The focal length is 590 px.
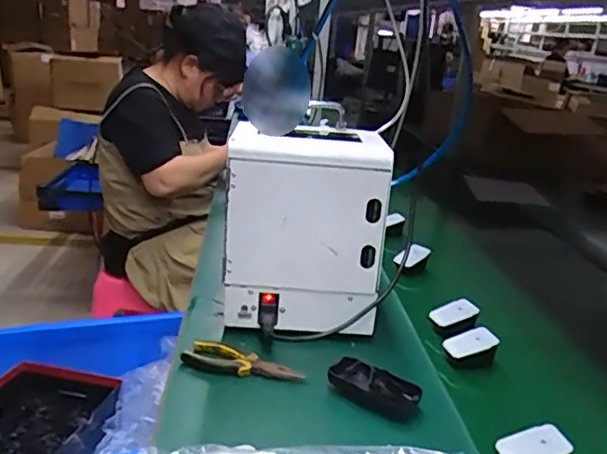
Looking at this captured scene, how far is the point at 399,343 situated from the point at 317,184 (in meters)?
0.269

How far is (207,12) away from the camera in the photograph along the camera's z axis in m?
1.449

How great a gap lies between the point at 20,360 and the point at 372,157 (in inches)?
27.93

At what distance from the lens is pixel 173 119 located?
1.494 m

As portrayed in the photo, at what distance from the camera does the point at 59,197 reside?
2.064m

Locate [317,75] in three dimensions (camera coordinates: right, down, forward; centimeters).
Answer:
(5.3, -56.0, 218.6)

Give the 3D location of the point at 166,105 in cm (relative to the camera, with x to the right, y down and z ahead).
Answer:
(-34.9, -30.9, 150.1)

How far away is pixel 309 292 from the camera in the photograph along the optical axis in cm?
82.4

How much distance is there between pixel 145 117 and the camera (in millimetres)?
1442

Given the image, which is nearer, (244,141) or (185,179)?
(244,141)

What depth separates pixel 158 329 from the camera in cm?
110.0

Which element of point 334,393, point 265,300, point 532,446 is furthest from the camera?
point 265,300

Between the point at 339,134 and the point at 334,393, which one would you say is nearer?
the point at 334,393

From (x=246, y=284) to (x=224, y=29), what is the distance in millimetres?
846

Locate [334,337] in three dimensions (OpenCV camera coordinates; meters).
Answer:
(0.044, 0.156, 0.837)

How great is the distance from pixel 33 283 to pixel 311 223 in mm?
2296

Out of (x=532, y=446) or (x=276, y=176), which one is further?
(x=276, y=176)

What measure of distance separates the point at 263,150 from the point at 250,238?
12.2cm

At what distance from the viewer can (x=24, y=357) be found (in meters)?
1.027

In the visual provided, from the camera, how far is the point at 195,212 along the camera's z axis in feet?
5.045

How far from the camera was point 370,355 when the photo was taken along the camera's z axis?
2.582ft

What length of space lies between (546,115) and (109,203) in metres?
1.465

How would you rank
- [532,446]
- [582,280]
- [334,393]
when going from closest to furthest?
[532,446] < [334,393] < [582,280]
